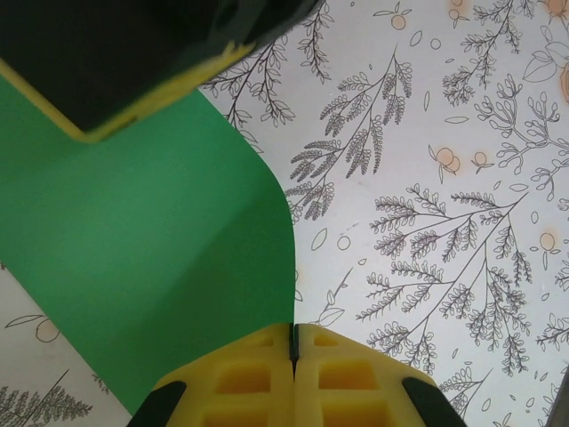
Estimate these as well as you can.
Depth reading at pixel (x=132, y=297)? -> 131 mm
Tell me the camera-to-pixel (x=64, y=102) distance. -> 73 mm
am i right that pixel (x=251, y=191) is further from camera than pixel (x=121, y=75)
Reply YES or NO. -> YES
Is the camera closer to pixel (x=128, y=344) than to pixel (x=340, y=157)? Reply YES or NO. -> YES
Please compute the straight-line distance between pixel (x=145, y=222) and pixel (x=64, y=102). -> 68 mm
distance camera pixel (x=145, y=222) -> 135 mm
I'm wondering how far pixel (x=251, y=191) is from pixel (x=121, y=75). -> 85 mm
